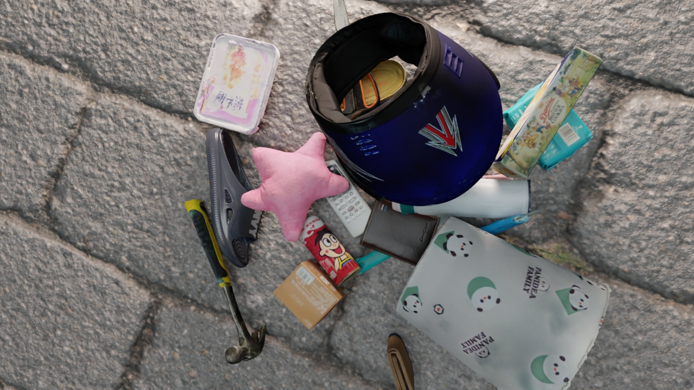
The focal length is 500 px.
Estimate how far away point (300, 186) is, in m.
0.859
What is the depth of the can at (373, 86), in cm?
91.1
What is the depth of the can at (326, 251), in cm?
90.9
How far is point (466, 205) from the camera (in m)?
0.796
